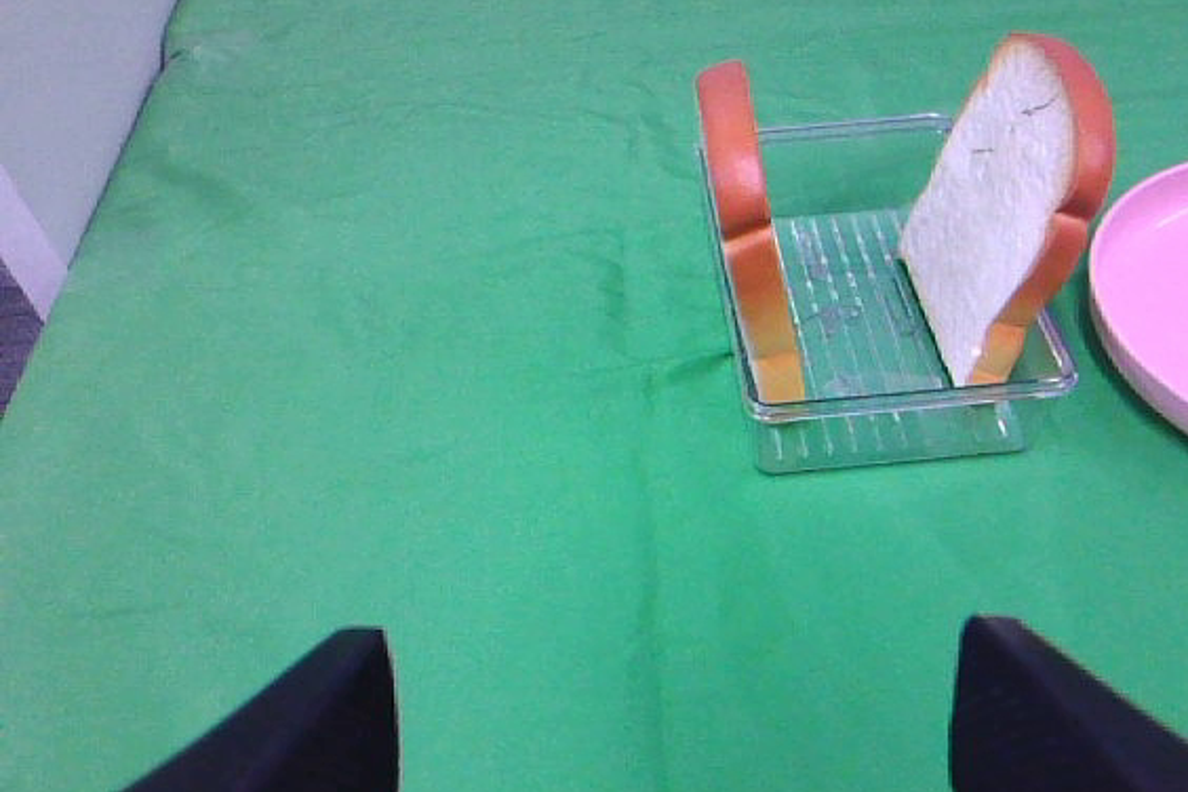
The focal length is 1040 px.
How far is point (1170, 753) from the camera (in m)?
0.09
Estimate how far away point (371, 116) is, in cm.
63.2
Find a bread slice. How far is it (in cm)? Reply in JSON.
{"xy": [999, 224], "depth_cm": 43.2}
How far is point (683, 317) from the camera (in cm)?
51.1
